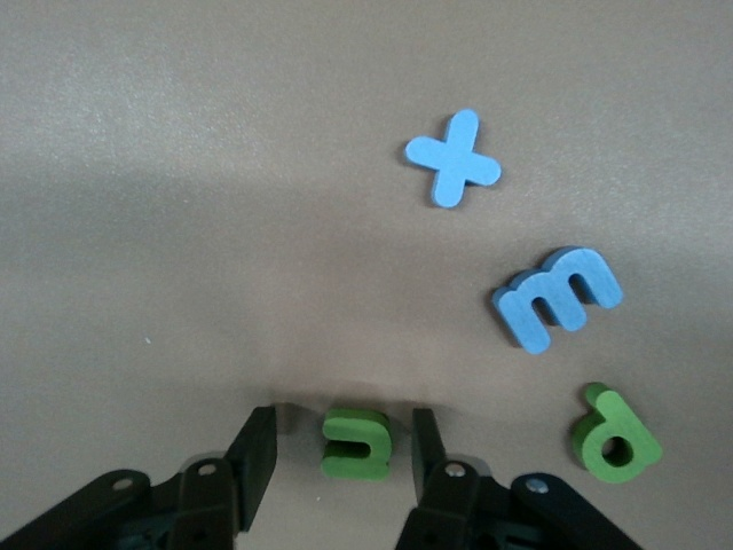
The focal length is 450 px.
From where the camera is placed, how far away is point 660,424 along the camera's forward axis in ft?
0.516

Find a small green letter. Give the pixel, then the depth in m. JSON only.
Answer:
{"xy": [359, 446], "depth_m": 0.158}

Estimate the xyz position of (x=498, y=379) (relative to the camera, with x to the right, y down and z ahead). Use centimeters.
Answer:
(4.5, 3.5, 15.6)

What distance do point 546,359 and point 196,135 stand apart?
5.50 inches

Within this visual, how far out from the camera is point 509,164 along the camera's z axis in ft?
0.470

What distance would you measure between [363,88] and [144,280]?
0.097 meters

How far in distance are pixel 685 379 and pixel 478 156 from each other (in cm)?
10.8

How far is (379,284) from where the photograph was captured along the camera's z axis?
15.0 cm

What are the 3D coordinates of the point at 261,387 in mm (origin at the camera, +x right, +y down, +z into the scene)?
(-38, 38, 157)

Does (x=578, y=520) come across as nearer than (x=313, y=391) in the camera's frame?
Yes

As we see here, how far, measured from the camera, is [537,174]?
5.66 inches

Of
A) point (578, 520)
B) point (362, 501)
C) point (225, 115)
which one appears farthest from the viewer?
point (362, 501)

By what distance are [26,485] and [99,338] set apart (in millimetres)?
66

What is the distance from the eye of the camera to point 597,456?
0.150 meters

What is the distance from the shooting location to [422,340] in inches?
6.04

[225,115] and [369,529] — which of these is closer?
[225,115]

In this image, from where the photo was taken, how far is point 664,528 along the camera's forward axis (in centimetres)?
16.4

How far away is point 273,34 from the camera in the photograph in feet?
0.451
